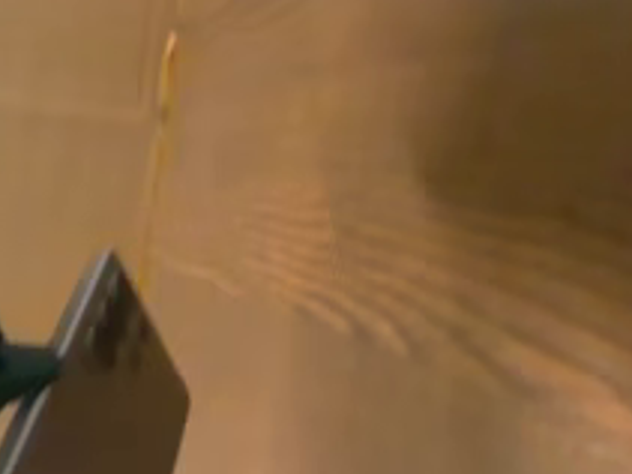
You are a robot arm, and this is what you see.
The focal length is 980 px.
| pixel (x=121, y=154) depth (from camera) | 92 centimetres. |
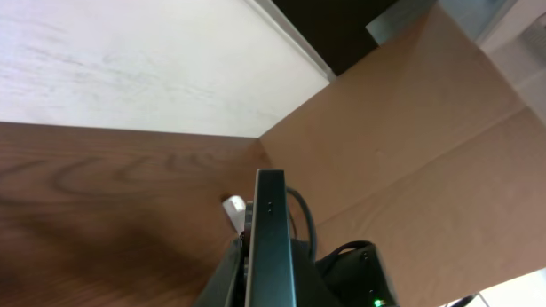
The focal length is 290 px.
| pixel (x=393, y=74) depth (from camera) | 95 centimetres. |
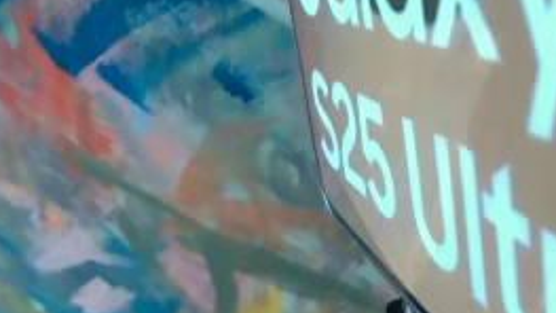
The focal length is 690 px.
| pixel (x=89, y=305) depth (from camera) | 141 centimetres. |
